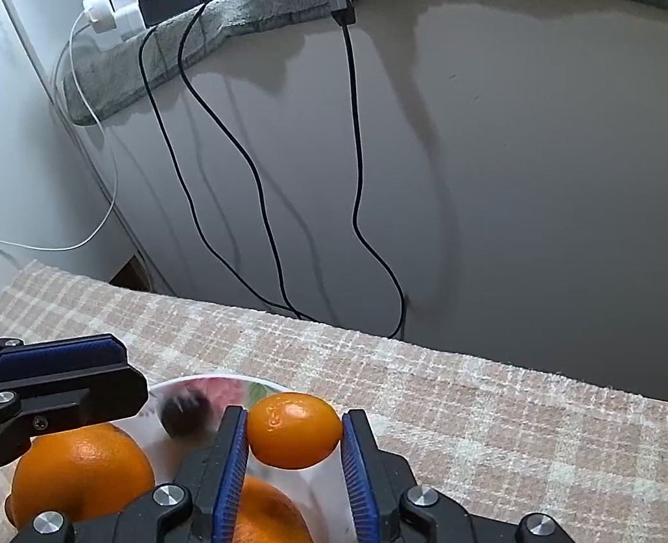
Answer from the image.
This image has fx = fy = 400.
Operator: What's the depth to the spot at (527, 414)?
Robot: 16.6 cm
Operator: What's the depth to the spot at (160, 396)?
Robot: 18.1 cm
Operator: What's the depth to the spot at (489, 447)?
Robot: 16.0 cm
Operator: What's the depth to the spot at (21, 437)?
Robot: 8.1 cm
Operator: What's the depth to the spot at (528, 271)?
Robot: 35.1 cm
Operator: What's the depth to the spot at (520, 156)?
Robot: 28.4 cm
